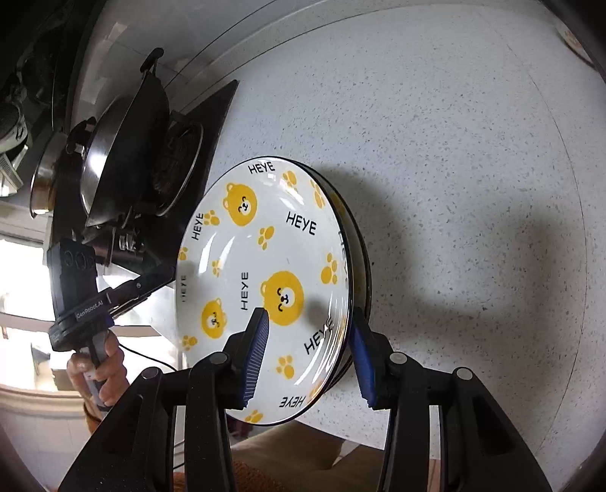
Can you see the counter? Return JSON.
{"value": true}
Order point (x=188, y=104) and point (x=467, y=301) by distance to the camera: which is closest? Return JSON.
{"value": "point (x=467, y=301)"}
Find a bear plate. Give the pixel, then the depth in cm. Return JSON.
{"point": [265, 280], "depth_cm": 20}
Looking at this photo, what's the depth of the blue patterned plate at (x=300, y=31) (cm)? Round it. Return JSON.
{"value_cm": null}
